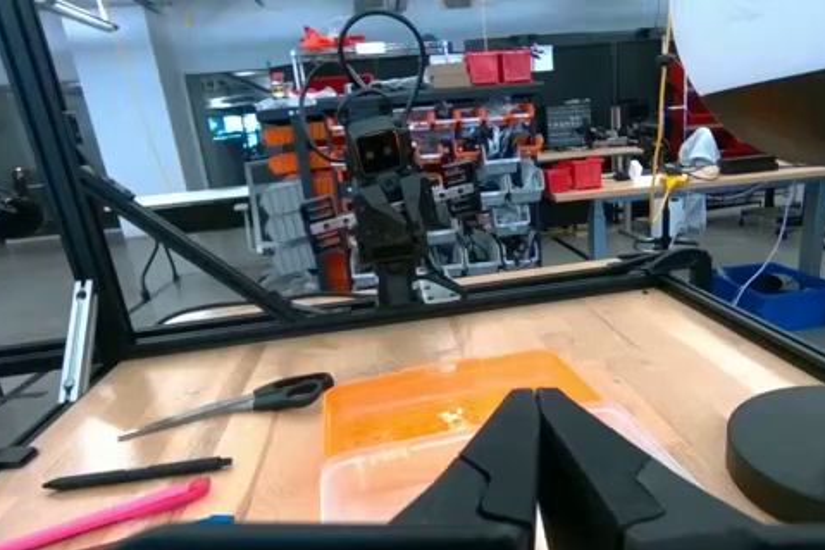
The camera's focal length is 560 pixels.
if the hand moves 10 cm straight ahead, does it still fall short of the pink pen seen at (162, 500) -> Yes
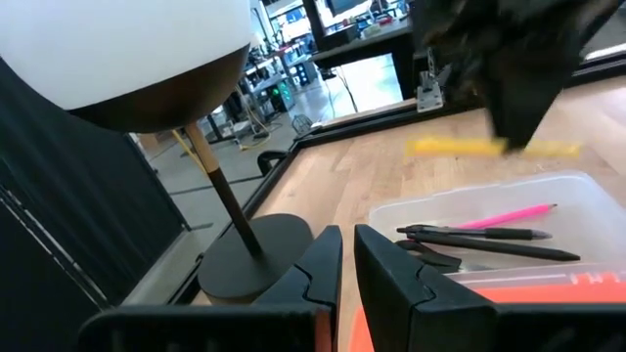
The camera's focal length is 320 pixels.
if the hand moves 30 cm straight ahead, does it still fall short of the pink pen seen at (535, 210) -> No
